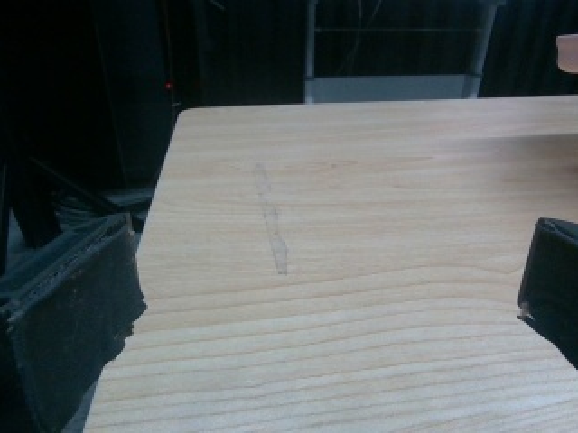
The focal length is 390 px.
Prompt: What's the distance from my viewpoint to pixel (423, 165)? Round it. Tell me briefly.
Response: Approximately 14 inches.

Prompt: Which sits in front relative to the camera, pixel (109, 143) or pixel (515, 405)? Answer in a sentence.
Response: That's pixel (515, 405).

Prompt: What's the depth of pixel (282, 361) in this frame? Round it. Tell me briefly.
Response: Looks like 7 inches.

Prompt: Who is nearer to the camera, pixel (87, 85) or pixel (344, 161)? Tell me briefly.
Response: pixel (344, 161)

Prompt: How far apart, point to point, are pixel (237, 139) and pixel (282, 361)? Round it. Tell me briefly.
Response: ~11 inches

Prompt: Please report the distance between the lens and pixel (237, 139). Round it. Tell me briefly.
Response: Depth: 16 inches.

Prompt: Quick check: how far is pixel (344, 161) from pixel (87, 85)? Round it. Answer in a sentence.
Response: That's roughly 43 inches.

